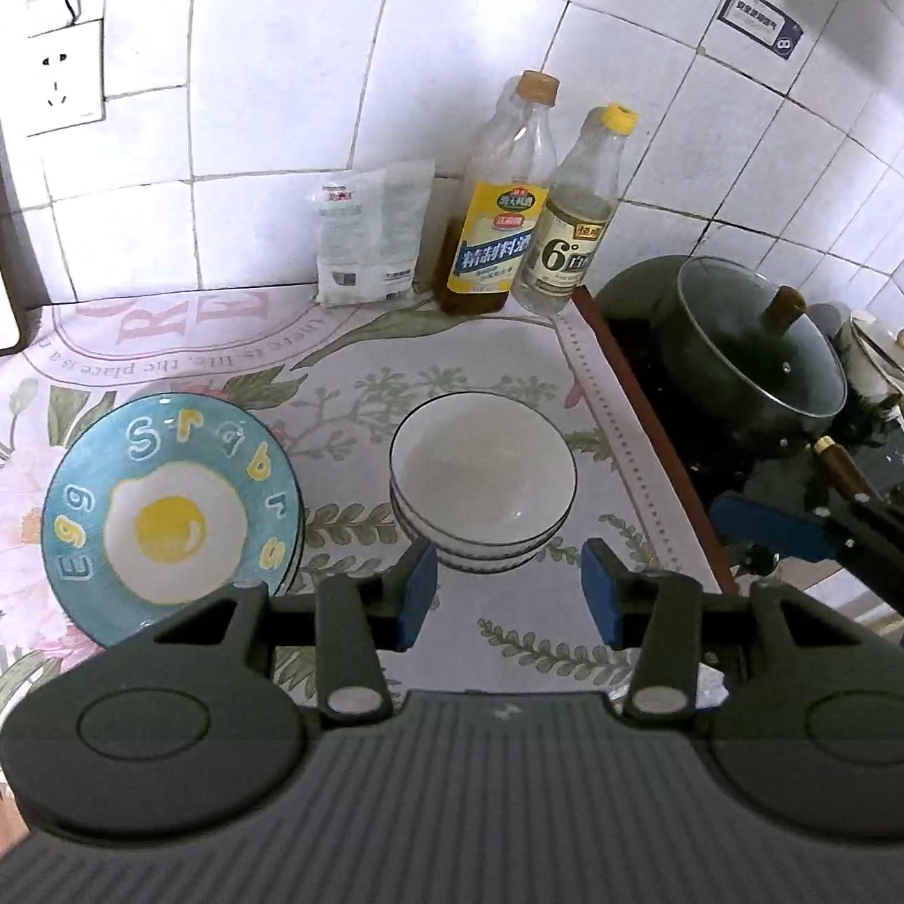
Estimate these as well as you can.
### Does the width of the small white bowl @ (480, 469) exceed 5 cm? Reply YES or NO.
YES

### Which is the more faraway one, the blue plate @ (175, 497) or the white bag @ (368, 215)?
white bag

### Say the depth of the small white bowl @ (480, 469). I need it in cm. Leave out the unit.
32.4

